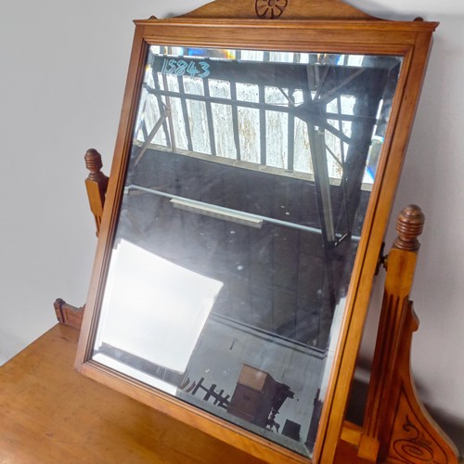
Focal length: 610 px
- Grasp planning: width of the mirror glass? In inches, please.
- Something like 15.1 in.
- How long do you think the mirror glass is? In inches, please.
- It's about 22.8 in long.
